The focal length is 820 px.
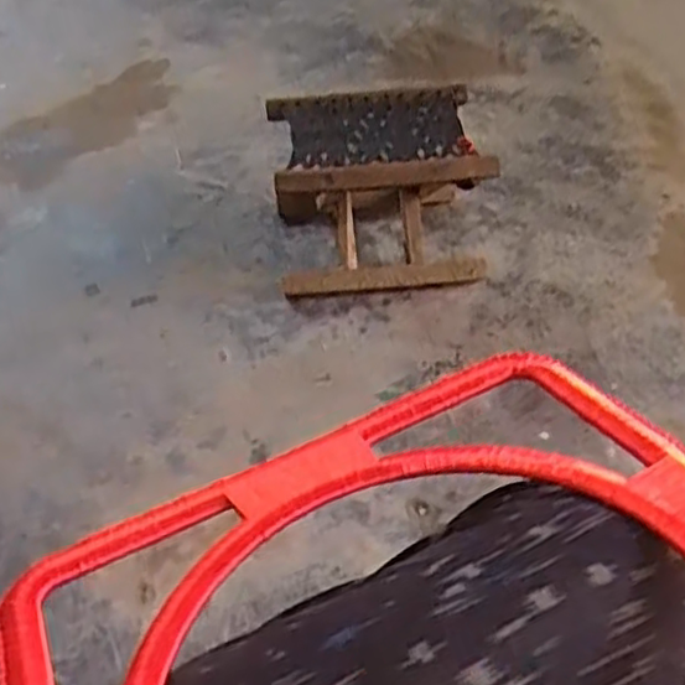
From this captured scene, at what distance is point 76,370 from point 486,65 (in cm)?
99.4

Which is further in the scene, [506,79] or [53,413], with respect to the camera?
[506,79]

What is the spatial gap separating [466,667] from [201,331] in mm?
787

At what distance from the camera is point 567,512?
392 mm

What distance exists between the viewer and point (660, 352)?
1041 mm

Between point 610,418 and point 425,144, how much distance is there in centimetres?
68.7

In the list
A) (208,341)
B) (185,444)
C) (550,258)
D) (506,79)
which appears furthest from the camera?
(506,79)

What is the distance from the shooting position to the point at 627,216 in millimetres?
1241

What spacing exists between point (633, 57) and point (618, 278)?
0.73 metres

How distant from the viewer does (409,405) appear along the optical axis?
0.48 m

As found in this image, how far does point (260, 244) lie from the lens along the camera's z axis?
1.26 metres

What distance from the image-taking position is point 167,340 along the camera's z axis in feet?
3.52

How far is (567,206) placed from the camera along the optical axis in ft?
4.13

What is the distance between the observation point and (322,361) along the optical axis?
3.380ft

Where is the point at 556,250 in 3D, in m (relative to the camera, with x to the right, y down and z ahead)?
(0.307, -0.132, 1.185)

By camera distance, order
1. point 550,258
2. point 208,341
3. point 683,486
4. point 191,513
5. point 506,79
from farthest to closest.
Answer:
point 506,79, point 550,258, point 208,341, point 191,513, point 683,486

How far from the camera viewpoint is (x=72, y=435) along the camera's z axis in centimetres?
99.2

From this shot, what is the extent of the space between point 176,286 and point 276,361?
0.20 m

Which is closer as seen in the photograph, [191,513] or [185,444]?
[191,513]

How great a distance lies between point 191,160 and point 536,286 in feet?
1.99

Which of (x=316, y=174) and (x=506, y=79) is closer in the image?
(x=316, y=174)

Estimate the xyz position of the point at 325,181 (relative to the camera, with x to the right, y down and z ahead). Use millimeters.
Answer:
(-22, -203, 1036)

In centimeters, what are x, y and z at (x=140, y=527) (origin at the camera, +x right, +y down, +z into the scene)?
(-10.7, 9.8, 43.7)
